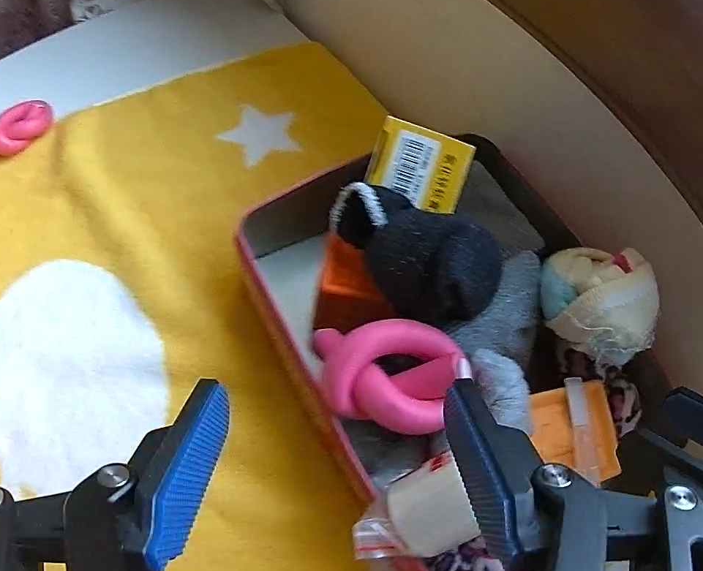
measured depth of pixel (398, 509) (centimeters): 15.9
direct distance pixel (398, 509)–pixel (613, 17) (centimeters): 24.5
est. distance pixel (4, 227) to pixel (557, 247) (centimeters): 39.1
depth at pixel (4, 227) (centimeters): 26.4
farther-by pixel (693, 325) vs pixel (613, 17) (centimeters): 4.2
